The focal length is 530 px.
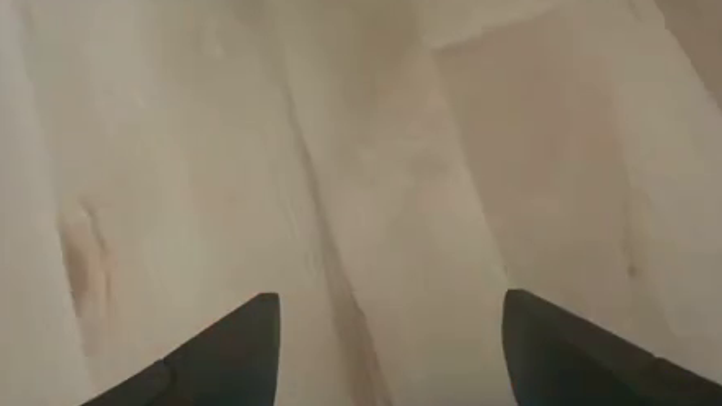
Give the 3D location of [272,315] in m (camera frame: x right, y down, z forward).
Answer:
(-0.016, 0.020, 0.093)

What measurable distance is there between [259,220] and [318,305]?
33 millimetres

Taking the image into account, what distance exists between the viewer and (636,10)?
0.166 metres

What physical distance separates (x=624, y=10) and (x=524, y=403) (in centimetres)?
13.0

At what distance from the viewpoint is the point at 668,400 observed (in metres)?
0.063

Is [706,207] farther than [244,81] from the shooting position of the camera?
No

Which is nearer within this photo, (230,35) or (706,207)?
(706,207)

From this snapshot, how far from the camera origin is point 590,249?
15.6 centimetres

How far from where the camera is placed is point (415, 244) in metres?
0.163

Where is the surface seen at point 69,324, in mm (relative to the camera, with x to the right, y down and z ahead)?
(-99, 41, 174)

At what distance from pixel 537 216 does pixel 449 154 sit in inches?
1.28

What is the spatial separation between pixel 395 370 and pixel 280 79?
10.1 centimetres

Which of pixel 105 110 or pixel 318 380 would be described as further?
pixel 105 110

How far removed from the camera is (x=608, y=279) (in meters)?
0.154

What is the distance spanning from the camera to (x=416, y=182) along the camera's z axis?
0.166 metres

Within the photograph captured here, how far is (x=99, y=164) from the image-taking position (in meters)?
0.182

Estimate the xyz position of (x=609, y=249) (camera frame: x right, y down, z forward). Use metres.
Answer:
(0.072, 0.014, 0.156)

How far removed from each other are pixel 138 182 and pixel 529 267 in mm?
130

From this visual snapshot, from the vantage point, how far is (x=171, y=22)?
0.187 meters

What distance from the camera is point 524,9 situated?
0.170 meters

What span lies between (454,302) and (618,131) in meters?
0.070
